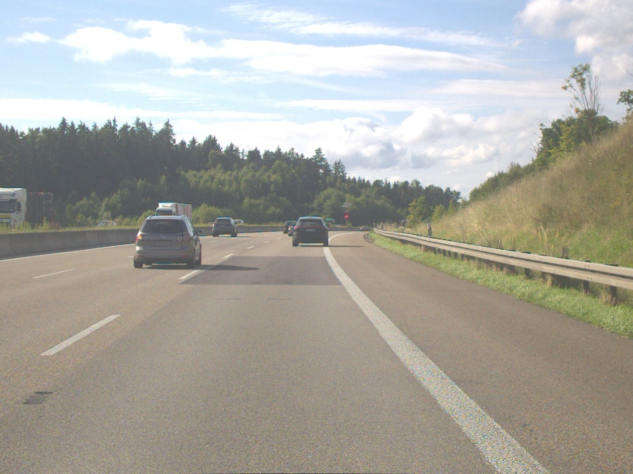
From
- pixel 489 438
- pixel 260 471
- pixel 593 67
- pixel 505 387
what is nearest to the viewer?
pixel 260 471

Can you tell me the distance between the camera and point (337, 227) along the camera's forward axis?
71.6 m

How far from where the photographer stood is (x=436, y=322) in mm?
19643

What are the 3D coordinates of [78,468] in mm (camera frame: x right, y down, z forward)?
(-1453, 1402, 8237)

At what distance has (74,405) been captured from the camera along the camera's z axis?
10.9 metres

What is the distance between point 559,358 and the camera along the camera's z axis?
1473 cm

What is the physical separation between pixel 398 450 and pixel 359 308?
13.5 m

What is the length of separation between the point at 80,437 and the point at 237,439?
3.56 feet

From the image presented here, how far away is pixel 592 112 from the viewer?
61774mm

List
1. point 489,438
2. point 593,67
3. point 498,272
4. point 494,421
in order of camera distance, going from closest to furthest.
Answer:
point 489,438
point 494,421
point 498,272
point 593,67

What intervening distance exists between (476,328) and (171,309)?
5.55 meters

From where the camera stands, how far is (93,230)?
225ft

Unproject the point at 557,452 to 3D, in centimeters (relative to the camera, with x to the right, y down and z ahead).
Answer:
(158, 141, 894)

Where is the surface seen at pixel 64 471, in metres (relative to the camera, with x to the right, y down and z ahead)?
(-1.50, 1.39, 8.05)

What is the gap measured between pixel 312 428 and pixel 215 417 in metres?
0.92

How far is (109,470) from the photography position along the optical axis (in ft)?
26.9

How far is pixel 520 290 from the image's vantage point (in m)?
26.3

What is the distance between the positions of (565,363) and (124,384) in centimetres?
484

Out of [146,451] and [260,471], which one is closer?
[260,471]

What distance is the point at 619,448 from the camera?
9077 mm

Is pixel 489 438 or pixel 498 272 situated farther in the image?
pixel 498 272

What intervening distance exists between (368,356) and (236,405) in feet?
13.4

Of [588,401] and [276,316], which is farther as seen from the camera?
[276,316]
